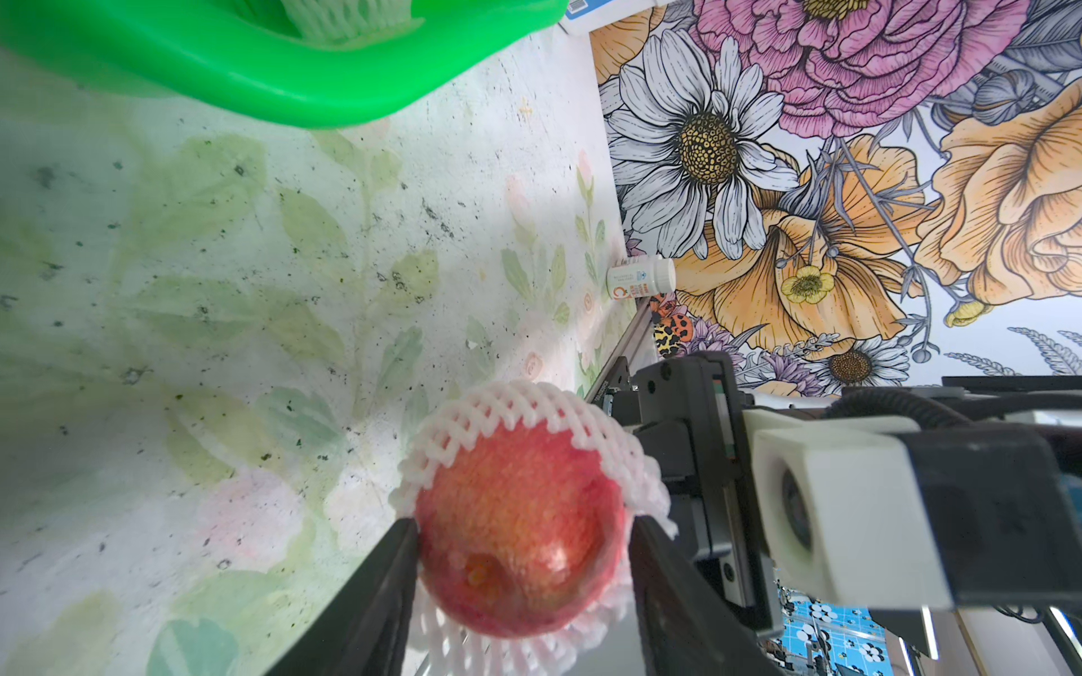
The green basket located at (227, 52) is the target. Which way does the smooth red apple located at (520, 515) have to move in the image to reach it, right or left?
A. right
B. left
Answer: B
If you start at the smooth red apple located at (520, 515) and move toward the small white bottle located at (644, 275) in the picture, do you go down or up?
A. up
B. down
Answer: A
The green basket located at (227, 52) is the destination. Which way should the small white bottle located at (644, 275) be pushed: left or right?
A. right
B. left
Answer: B
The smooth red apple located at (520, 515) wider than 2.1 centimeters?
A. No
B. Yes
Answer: B
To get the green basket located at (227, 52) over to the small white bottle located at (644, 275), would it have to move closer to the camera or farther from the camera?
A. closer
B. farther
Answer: B
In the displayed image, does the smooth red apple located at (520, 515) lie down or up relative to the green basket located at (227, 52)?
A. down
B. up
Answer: A
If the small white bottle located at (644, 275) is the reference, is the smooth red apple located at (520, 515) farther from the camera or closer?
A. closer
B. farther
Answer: A
